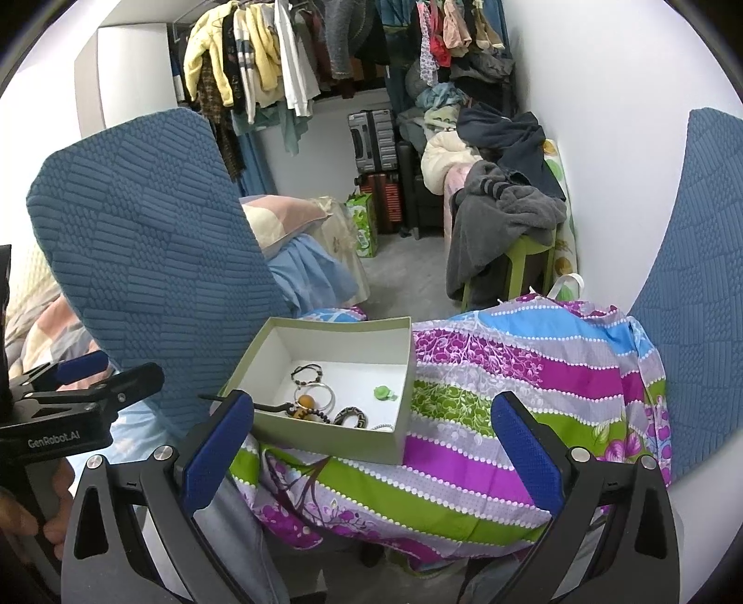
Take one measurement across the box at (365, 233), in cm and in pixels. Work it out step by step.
Real size ≈ 37.4 cm
Opposite edges: (357, 194), (371, 257)
Size in pixels = √((371 − 357)² + (257 − 194)²) = 65 px
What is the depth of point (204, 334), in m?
0.39
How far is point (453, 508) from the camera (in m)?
0.28
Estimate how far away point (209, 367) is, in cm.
39.2
